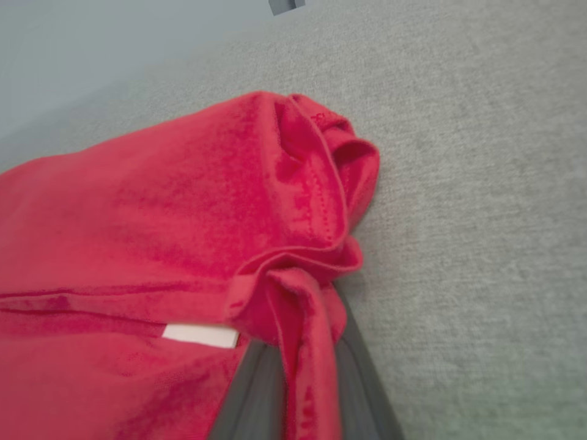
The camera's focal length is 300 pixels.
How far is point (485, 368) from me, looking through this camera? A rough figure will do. It's roughly 6 cm from the lens.
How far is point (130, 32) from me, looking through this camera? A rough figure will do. It's roughly 66 cm from the lens.
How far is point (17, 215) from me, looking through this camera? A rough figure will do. It's roughly 13 cm from the lens.
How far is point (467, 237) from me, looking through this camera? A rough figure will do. It's roughly 8 cm from the lens.
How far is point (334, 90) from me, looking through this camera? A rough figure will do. It's roughly 15 cm from the lens.
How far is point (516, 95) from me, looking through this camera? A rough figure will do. It's roughly 11 cm from the lens.
